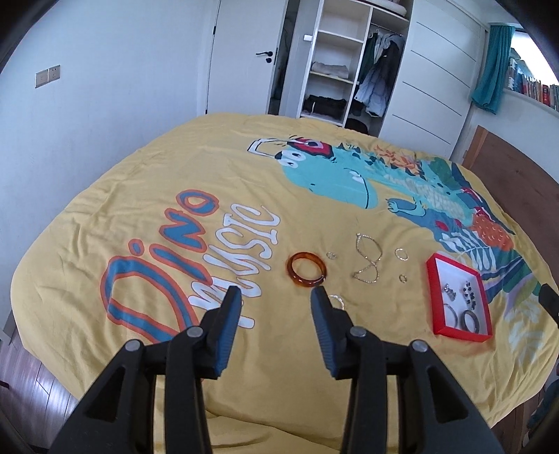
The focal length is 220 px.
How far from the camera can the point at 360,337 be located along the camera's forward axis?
7.1 centimetres

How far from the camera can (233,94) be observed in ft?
5.693

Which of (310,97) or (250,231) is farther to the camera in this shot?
(310,97)

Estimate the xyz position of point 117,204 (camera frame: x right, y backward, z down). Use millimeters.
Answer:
(-400, -427, -78)

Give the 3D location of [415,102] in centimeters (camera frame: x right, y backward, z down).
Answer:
(106.6, -114.5, -101.5)

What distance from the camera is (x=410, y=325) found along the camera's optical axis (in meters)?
0.318

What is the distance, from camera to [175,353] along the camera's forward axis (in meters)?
0.063

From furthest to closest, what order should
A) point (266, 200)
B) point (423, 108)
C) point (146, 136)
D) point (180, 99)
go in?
point (180, 99) → point (146, 136) → point (423, 108) → point (266, 200)

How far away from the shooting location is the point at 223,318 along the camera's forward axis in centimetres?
9.0

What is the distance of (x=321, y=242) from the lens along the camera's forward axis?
444mm

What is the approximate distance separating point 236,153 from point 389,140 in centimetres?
135.2

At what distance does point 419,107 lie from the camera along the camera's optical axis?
1.163m

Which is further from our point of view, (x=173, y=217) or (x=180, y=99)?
(x=180, y=99)

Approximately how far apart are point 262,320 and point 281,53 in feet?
6.733

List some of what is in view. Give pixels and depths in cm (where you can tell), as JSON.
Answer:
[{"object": "gold chain", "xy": [370, 257]}, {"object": "yellow bedspread", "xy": [175, 168], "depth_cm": 56.9}, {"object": "red tray", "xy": [454, 330]}, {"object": "amber bangle", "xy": [306, 270]}, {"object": "thin bracelet", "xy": [337, 300]}]

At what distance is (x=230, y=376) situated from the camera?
227 millimetres

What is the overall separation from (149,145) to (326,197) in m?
0.724

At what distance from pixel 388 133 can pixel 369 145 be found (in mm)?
593
